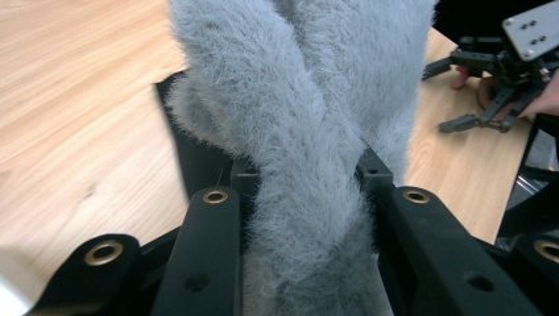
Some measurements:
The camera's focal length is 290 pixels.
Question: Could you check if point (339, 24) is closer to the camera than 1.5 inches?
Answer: No.

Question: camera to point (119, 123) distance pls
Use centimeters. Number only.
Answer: 28.7

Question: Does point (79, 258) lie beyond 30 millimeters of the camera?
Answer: Yes.

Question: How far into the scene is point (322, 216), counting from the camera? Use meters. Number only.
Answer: 0.081

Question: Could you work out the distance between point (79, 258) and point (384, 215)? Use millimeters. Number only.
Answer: 74

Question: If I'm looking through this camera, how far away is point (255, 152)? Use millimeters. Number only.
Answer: 88

